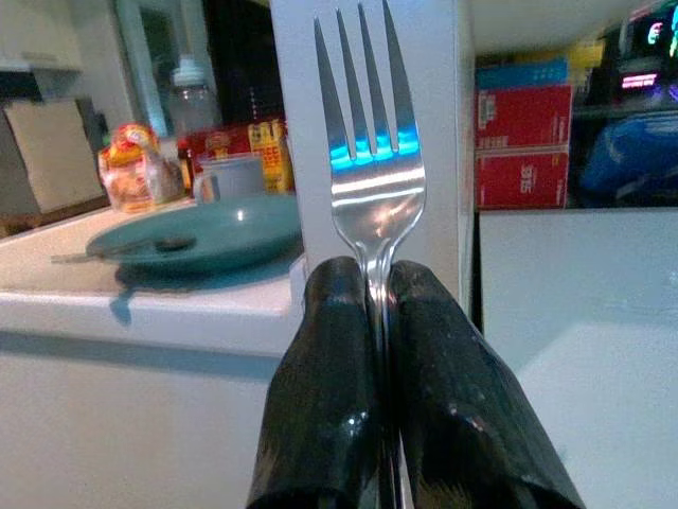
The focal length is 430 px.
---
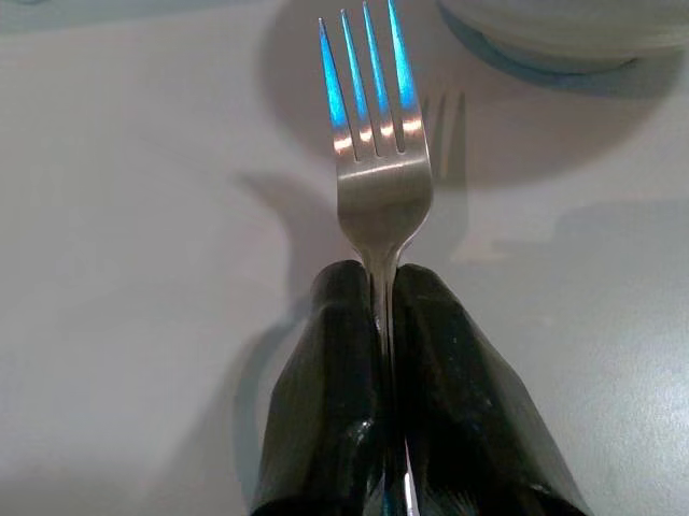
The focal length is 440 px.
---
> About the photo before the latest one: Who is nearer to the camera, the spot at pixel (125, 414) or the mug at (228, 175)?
The spot at pixel (125, 414).
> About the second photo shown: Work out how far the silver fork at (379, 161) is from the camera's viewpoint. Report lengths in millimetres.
About 118 mm.
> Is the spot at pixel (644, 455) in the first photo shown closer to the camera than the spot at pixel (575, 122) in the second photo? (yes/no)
No.
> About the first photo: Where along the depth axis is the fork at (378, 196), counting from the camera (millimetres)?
About 113 mm.
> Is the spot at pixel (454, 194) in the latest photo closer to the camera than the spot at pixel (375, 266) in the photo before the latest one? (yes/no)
No.
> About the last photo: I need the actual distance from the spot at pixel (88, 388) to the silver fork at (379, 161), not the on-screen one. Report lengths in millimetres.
About 101 mm.
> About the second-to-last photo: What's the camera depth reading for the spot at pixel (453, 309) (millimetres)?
About 72 mm.
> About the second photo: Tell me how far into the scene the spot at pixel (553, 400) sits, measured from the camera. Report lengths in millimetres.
About 103 mm.
